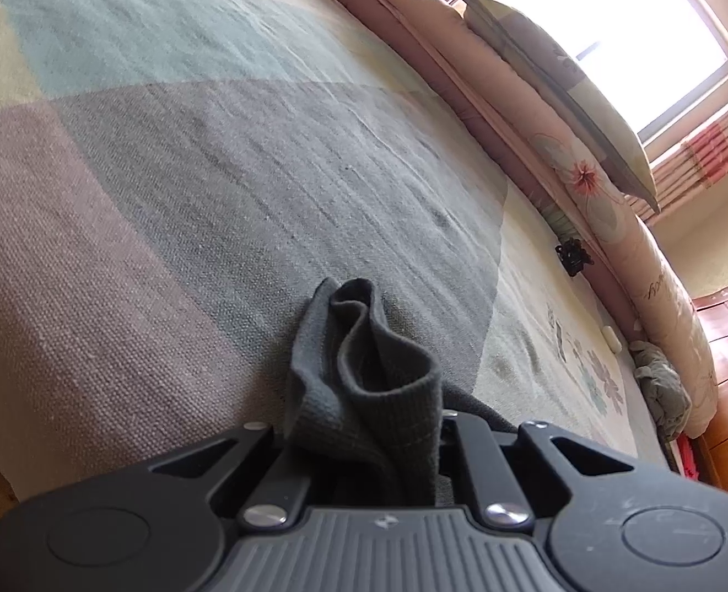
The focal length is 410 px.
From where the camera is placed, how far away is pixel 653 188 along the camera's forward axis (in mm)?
824

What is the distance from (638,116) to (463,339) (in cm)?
277.6

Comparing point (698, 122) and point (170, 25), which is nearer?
point (170, 25)

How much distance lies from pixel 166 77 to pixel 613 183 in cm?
103.3

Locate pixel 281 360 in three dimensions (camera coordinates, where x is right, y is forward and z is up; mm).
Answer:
(-30, 145, -23)

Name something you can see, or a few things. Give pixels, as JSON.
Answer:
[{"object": "dark grey garment", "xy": [368, 367]}]

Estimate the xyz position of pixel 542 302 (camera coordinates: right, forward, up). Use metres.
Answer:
(0.206, 0.444, -0.007)

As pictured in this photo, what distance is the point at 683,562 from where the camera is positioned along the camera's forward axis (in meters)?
0.037

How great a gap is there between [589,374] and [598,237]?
0.526 metres

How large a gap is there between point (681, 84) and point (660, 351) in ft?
7.524

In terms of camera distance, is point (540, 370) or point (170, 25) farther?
point (540, 370)

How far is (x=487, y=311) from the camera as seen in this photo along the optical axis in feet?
0.959

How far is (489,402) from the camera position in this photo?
0.228m

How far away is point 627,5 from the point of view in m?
1.725

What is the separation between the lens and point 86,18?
15.8cm

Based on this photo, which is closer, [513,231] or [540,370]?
[540,370]

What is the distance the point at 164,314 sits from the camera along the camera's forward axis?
120 millimetres

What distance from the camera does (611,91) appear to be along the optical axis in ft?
6.753
